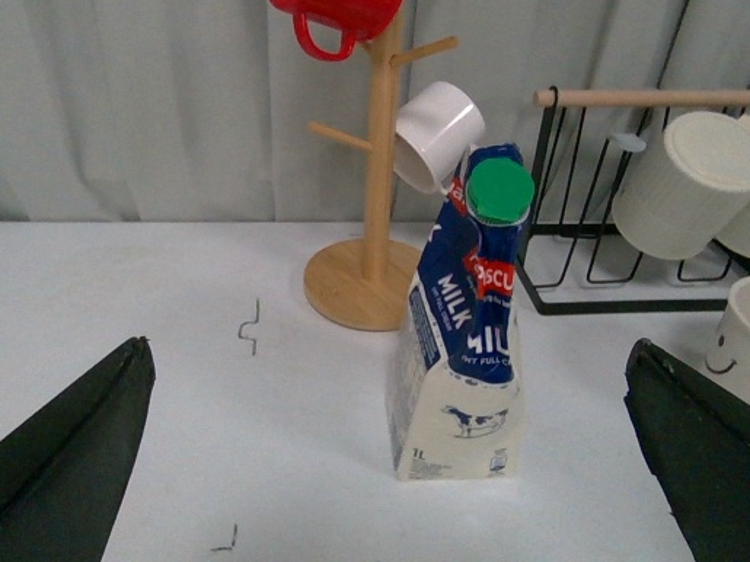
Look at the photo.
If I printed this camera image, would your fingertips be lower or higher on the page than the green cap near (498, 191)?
lower
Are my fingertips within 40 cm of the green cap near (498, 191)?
yes
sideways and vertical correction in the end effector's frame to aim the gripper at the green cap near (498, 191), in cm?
7.0 cm to the right, then 5.1 cm down
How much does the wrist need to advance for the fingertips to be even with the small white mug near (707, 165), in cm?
29.5 cm
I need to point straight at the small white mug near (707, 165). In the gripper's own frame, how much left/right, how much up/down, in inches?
10.3 in to the right, then 3.9 in down
